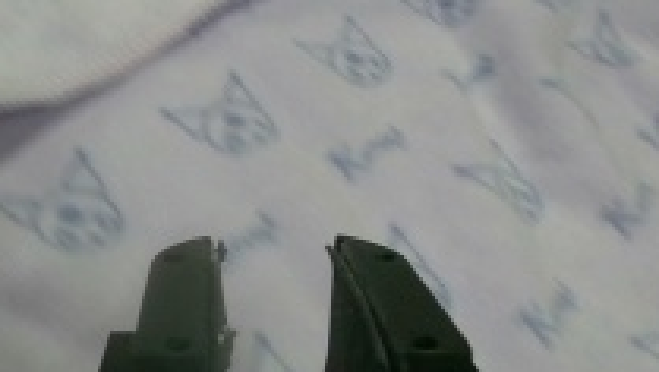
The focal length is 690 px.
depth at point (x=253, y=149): 0.170 metres
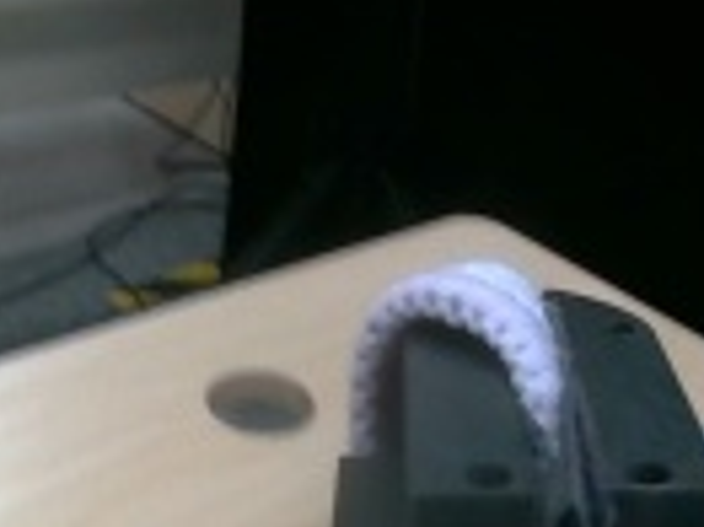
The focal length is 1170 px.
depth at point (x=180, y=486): 0.473 metres
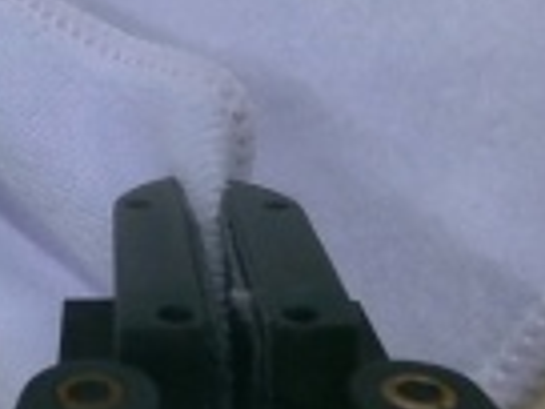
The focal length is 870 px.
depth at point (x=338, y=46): 0.155 metres
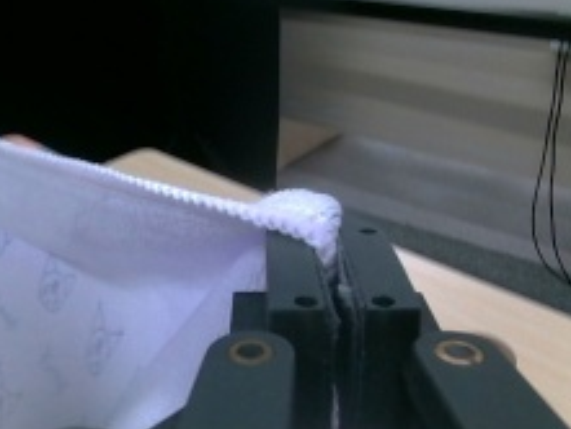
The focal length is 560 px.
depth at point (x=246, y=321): 0.084 metres
